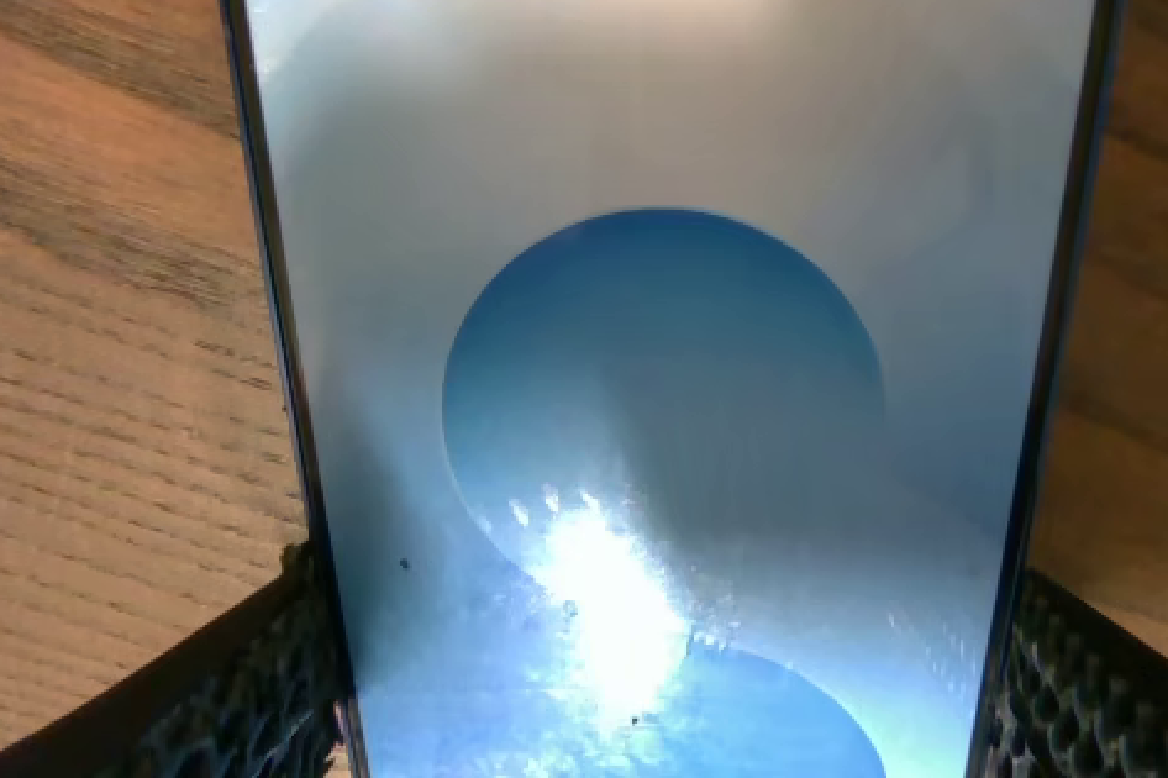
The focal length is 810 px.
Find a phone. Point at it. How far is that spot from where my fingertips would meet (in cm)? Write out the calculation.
Where the fingertips would meet: pixel (663, 618), depth ≈ 9.5 cm
Phone: pixel (672, 132), depth ≈ 6.7 cm
Forward = object depth - fingertip depth = 6.7 - 9.5 = -2.8 cm
Right of the fingertips ≈ 0.1 cm
Down from the fingertips ≈ -5.1 cm
Distance = sqrt(forward^2 + right^2 + down^2) = sqrt((-2.8)^2 + 0.1^2 + (-5.1)^2) = 5.8 cm
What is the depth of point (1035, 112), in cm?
6.6
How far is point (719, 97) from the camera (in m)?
0.07
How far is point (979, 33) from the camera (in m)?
0.06
